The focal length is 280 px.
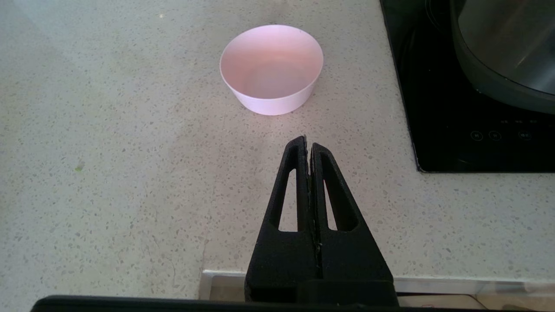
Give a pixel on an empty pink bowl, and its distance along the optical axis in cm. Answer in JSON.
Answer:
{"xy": [271, 69], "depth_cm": 36.9}

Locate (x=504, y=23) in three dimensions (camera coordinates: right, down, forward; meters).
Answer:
(0.212, -0.128, 0.262)

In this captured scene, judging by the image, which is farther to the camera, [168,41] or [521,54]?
[168,41]

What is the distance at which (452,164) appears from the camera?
11.56 inches

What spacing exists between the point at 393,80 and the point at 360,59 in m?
0.06

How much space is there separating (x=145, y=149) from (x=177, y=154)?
0.04 metres

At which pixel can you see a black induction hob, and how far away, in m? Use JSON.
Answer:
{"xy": [433, 108], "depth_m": 0.330}

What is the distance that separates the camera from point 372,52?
1.275 ft

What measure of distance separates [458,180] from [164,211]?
0.31 meters

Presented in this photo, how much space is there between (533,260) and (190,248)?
31.5cm

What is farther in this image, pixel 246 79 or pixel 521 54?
pixel 246 79

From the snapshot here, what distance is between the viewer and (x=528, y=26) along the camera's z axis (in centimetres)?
24.9

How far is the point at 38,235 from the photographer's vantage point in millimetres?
289

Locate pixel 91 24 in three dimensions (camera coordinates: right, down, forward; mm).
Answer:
(-303, -219, 452)

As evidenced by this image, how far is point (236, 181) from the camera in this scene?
0.30 meters

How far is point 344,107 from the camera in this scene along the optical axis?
344mm

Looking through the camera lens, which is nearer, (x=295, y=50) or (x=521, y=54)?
(x=521, y=54)

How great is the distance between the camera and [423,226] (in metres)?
0.27

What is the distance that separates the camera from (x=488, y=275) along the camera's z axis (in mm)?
247
